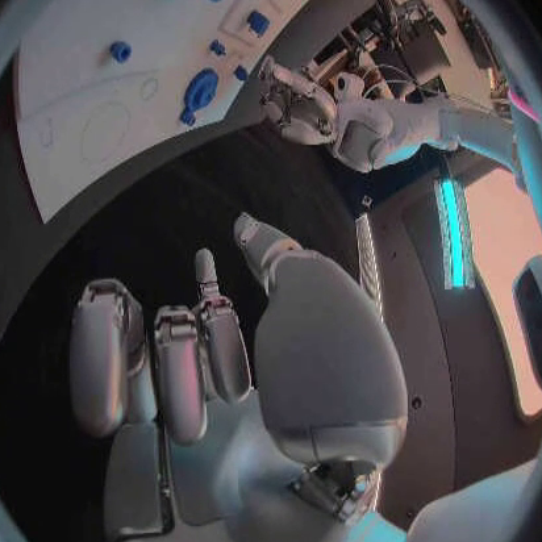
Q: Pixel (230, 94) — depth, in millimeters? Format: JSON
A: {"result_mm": 289}
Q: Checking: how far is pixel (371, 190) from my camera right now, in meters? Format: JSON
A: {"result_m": 2.405}
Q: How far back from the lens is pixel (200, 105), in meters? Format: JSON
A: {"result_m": 0.213}
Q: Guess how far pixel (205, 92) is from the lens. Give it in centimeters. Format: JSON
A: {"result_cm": 20.2}
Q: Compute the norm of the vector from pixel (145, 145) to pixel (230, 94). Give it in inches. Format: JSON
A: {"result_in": 7.8}
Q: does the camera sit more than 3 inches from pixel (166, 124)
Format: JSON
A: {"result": true}
